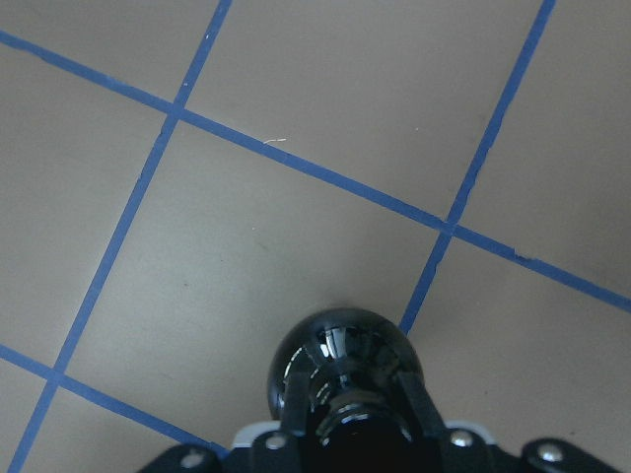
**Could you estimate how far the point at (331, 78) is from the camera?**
The camera is separated from the point at (331, 78) by 37.1 cm.

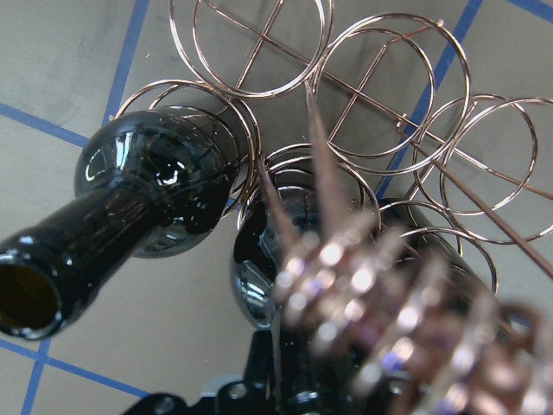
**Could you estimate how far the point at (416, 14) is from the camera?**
The camera is separated from the point at (416, 14) by 30.7 cm.

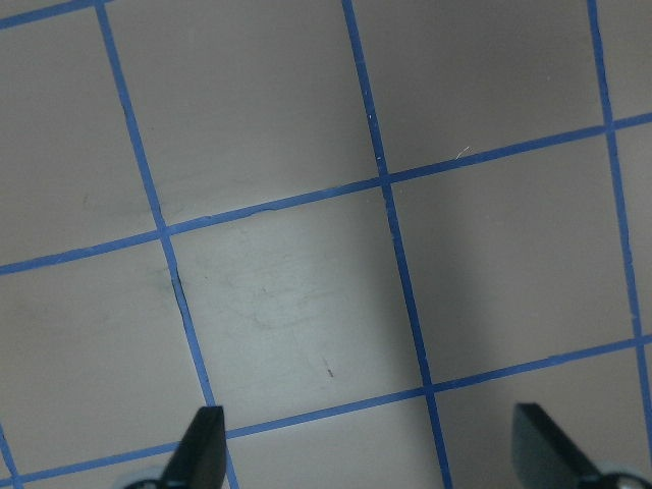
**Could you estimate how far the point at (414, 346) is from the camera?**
The camera is separated from the point at (414, 346) by 52.3 cm.

